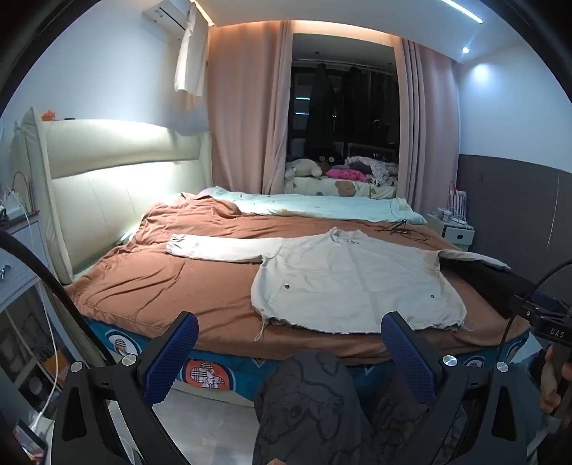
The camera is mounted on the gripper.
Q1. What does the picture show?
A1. A bedroom seen past gripper jaws, with a light long-sleeved garment spread out on a large bed.

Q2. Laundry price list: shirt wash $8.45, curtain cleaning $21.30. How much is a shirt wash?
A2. A shirt wash costs $8.45.

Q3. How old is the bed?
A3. I can't tell the bed's age from the photo.

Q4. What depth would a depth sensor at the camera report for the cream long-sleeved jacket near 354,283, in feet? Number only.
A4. 2.2

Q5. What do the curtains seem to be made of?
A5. Fabric

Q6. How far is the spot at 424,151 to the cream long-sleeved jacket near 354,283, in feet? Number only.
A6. 6.1

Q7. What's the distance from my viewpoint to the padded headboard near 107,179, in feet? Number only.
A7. 2.4

